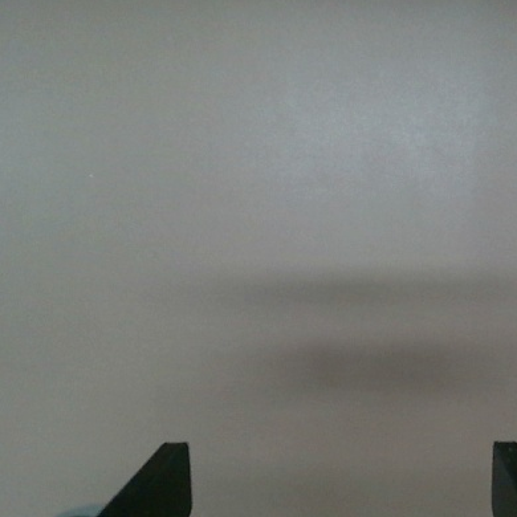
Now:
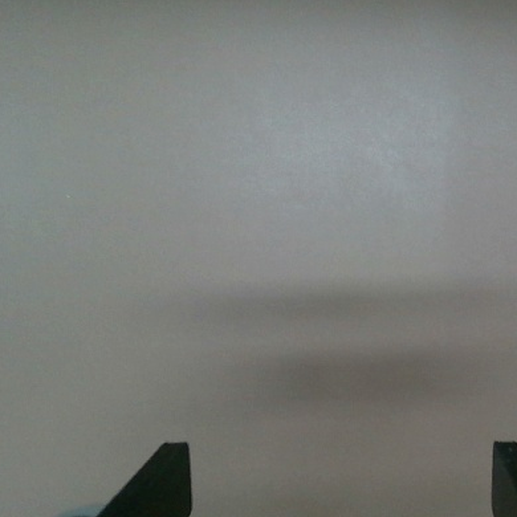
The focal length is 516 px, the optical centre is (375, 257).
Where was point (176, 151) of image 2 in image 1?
[199, 131]
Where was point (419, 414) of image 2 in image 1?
[441, 405]
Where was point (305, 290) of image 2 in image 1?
[327, 276]
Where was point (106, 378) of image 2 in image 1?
[127, 359]
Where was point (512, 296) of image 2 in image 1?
out of view
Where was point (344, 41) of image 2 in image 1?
[372, 18]
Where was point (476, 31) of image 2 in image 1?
[511, 8]
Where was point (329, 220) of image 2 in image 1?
[353, 204]
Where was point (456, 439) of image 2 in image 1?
[478, 432]
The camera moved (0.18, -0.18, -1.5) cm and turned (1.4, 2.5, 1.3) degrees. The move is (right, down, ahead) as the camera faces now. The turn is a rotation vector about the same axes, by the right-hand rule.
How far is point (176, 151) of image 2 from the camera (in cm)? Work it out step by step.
Match in image 1: (199, 131)
Lens distortion: small
Without the rotation = (199, 131) rotated by (-1.4, -2.5, -1.3) degrees = (172, 147)
Disparity in x = 172 - 176 = -4 px, too small to triangulate
Depth by eye: about 51.3 cm
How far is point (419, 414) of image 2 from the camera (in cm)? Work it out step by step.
Match in image 1: (441, 405)
Lens distortion: small
Without the rotation = (441, 405) rotated by (-1.4, -2.5, -1.3) degrees = (422, 417)
Disparity in x = 422 - 419 = 3 px, too small to triangulate
Depth by eye: about 54.4 cm
